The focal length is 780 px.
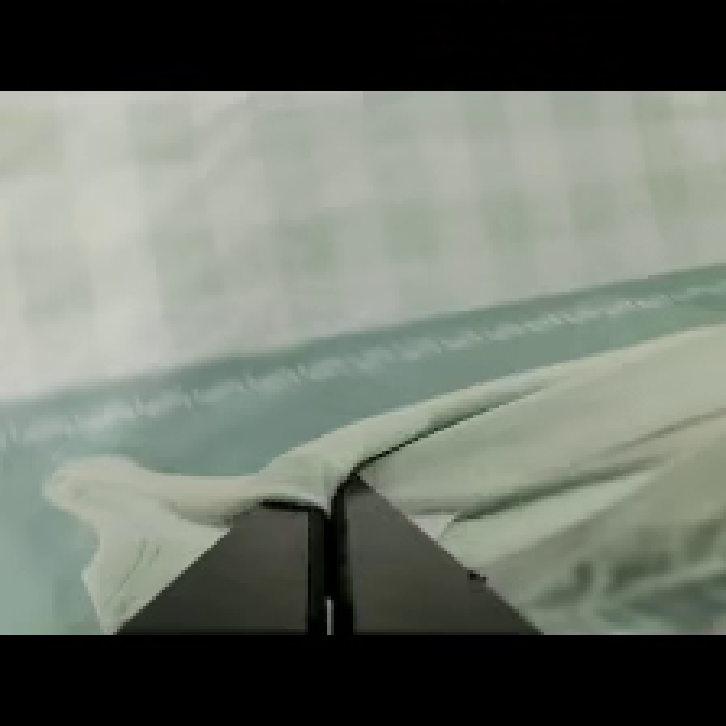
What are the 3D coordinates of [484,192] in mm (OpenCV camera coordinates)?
(103, -128, 546)

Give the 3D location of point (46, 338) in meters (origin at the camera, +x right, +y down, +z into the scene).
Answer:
(-0.165, -0.021, 0.442)

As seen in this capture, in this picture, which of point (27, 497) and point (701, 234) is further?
point (701, 234)

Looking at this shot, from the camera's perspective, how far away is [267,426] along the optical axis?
1.585 feet

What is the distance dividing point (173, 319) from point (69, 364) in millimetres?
65

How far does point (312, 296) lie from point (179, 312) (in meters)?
0.09

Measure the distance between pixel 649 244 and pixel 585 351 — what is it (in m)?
0.10

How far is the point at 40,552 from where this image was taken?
43.1 centimetres

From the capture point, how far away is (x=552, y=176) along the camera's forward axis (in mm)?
567

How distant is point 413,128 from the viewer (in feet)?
1.74

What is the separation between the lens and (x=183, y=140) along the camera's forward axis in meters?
0.48

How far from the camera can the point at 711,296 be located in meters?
0.61

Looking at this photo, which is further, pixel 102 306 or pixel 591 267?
pixel 591 267

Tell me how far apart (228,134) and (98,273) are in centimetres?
12.0

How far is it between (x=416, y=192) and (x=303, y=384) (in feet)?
0.50

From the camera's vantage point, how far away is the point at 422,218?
52.8 centimetres

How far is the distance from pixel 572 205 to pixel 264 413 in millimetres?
276

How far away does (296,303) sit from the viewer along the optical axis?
0.50 m

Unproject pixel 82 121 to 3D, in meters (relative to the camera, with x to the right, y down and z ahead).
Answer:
(-0.150, -0.150, 0.458)

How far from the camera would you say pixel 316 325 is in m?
0.50

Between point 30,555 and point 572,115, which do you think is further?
point 572,115
